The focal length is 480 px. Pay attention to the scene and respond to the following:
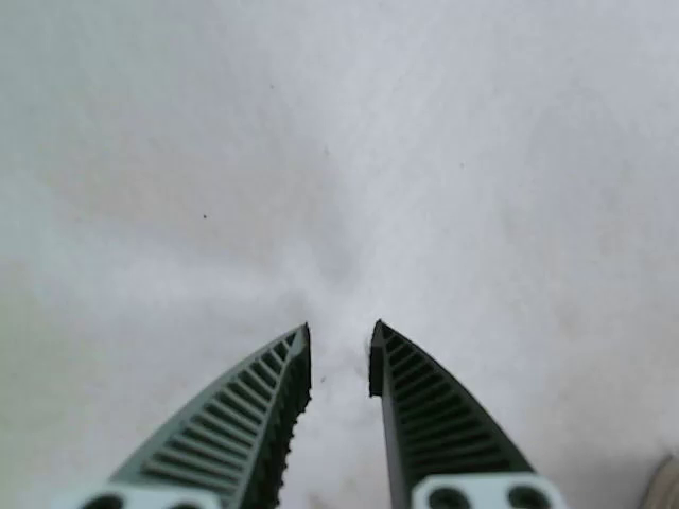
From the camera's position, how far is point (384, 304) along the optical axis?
0.163 meters

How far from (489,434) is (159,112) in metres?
0.121

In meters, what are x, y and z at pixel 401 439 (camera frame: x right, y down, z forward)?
(0.014, 0.036, 0.091)

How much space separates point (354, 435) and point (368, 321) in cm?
4.5

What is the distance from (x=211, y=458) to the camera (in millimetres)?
82

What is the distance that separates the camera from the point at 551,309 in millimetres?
166

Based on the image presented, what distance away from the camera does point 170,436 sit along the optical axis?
84 millimetres

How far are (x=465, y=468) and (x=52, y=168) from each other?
138 mm

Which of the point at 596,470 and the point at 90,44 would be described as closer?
the point at 90,44

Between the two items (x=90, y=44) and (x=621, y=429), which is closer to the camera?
(x=90, y=44)

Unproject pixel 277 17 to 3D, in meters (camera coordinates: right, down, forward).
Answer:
(-0.014, -0.066, 0.138)

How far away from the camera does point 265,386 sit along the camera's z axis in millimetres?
100

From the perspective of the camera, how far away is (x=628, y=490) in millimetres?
187

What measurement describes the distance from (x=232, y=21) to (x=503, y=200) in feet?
0.322

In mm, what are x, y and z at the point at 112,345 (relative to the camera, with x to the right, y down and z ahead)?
(-72, 32, 162)

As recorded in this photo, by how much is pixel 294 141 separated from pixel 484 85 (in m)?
0.059

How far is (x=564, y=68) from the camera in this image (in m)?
0.146

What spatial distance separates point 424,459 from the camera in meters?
0.085

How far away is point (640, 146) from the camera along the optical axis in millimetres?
153
